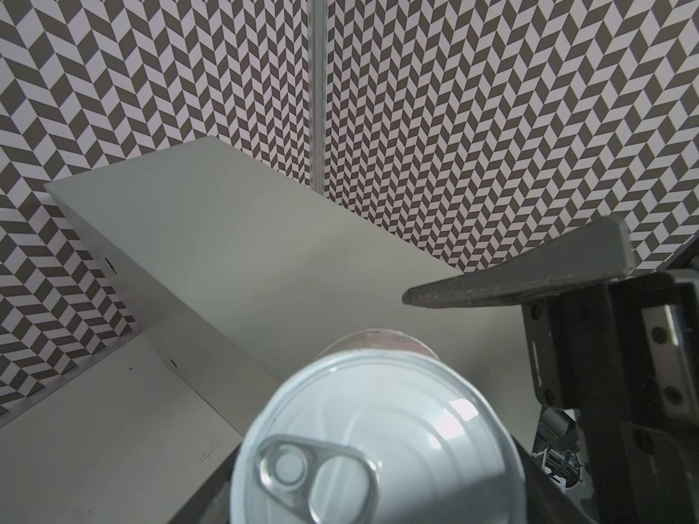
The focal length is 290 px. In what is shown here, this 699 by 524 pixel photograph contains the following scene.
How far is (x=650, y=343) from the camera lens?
3.88 inches

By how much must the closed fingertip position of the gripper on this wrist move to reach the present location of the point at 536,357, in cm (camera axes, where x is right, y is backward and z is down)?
(9.1, -5.2, -1.2)

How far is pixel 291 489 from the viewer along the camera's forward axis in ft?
0.213

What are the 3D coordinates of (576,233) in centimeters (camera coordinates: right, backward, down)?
(8.0, -9.9, -0.9)

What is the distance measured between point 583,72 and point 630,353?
2.006 feet

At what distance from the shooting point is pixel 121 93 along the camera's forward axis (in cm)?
48.1

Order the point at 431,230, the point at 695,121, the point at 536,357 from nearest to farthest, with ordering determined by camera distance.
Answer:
the point at 536,357
the point at 695,121
the point at 431,230

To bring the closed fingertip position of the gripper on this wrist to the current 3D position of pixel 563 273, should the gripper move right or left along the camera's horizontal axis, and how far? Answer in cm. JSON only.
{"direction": "right", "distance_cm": 6.9}

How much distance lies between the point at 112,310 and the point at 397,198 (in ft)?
2.308

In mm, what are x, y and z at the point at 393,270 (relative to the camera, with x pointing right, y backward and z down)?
(50, -315, 10)

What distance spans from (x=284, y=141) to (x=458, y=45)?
44.4 centimetres

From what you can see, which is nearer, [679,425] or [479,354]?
[679,425]

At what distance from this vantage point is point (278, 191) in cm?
39.3

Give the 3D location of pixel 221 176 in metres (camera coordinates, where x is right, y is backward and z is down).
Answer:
(-0.165, -0.400, -0.103)

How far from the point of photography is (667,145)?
0.491 metres

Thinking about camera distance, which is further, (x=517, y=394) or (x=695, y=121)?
(x=695, y=121)

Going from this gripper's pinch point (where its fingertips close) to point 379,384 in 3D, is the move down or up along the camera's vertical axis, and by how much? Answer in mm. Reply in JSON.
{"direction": "up", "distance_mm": 29}

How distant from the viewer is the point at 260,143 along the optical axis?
0.733 metres

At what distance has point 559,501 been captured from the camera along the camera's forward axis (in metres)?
0.058

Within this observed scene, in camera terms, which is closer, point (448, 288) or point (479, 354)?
point (448, 288)

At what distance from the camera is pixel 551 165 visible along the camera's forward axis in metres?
0.598

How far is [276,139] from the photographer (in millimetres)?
775

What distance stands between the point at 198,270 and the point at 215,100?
1.479 feet

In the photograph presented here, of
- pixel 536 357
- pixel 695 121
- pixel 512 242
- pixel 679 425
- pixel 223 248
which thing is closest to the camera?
pixel 679 425

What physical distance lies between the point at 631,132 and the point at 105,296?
3.281ft

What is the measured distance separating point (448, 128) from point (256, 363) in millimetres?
646

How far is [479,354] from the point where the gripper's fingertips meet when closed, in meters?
0.198
